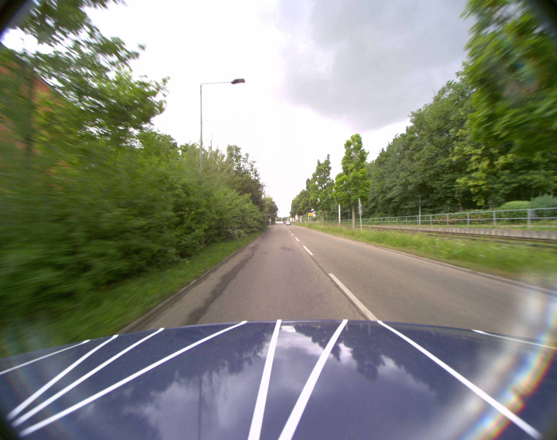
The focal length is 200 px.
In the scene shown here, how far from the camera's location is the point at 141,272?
4806mm

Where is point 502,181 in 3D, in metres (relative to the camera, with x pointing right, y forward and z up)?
(20.23, 17.71, 3.70)

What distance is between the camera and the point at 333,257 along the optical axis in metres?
8.53

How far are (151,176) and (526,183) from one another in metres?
27.4

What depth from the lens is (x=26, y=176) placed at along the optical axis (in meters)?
2.20

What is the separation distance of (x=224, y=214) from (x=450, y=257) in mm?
9498

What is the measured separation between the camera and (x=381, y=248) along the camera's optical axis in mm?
9889

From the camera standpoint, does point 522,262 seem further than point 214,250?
No

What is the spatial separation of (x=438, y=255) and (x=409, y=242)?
5.33 feet

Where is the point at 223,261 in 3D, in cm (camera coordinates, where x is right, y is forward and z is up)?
(-221, 763, -153)

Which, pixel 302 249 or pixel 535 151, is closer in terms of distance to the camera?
pixel 535 151

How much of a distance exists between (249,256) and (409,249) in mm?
7132

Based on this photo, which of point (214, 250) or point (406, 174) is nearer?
point (214, 250)

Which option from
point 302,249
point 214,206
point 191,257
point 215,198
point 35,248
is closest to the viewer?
point 35,248

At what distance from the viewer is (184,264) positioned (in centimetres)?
638

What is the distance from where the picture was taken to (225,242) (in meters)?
11.6

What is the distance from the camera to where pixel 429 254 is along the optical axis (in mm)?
7290

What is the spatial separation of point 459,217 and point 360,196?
14.4 meters

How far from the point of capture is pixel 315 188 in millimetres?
29710

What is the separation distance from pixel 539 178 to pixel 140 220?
27.8 metres

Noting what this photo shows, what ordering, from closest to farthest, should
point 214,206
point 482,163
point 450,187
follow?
1. point 214,206
2. point 482,163
3. point 450,187

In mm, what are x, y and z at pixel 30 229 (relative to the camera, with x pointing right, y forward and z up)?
(-2963, 2329, -94)

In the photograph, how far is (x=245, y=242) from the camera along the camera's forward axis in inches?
492
